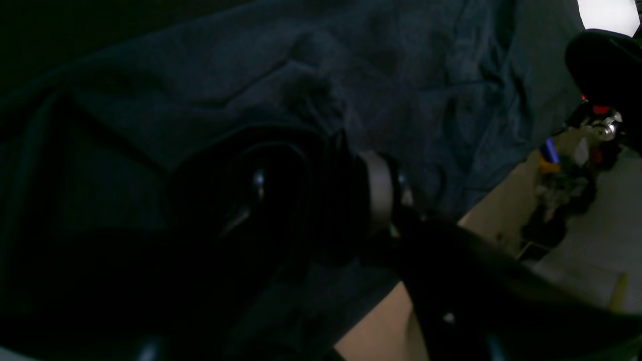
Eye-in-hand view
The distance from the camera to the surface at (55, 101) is 10.2 centimeters.
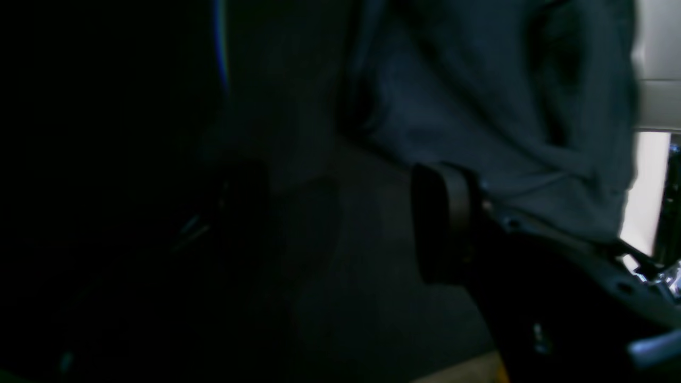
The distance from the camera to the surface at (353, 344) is 15.9 centimeters.
